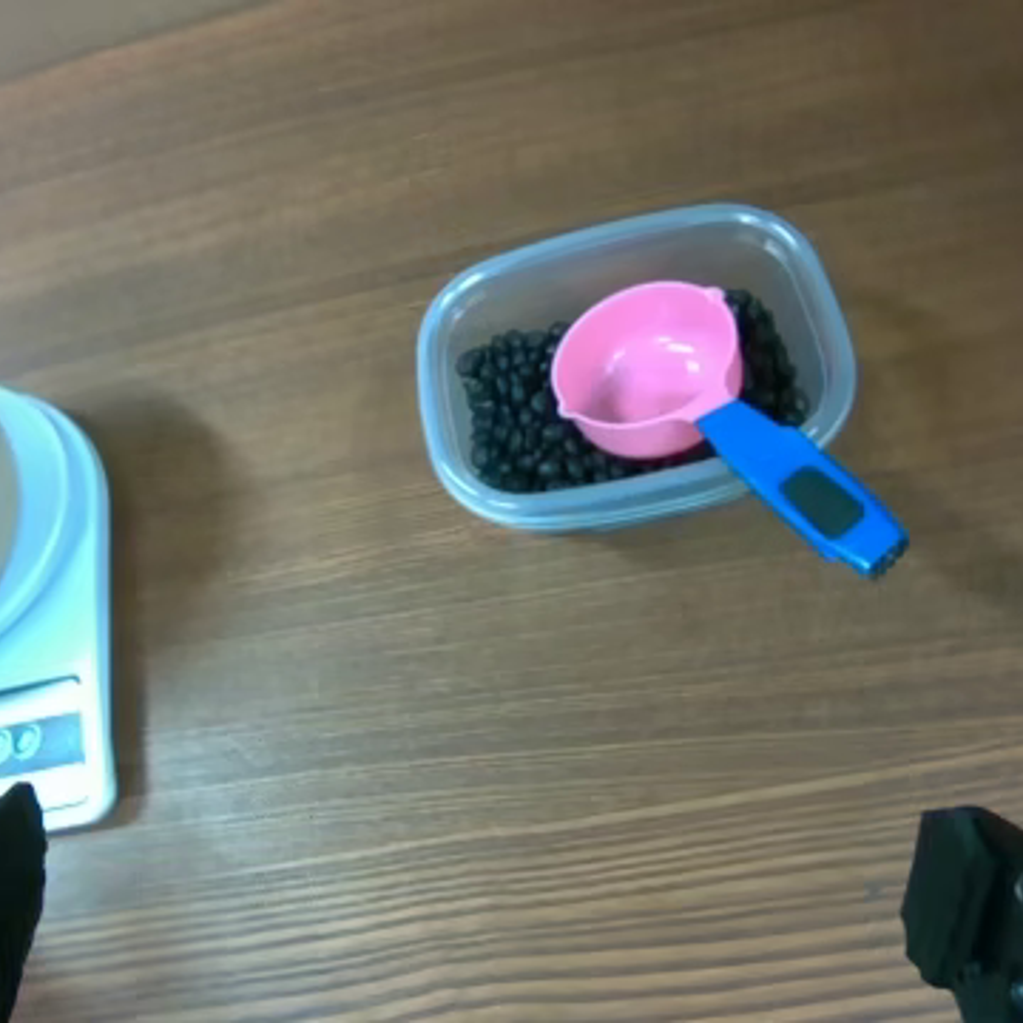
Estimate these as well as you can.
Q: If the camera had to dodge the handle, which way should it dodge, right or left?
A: left
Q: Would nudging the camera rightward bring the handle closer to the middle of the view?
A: yes
